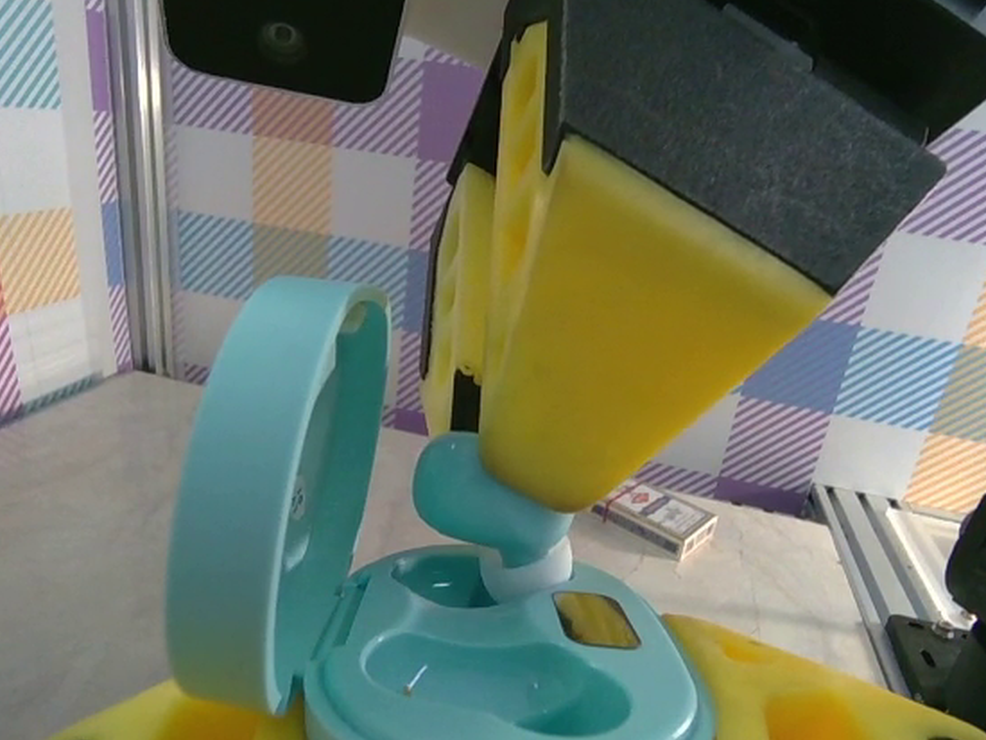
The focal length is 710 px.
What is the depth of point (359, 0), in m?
0.12
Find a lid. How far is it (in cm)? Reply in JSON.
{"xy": [285, 434], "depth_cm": 5.2}
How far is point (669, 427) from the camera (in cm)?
7.9
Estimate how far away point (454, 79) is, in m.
0.65
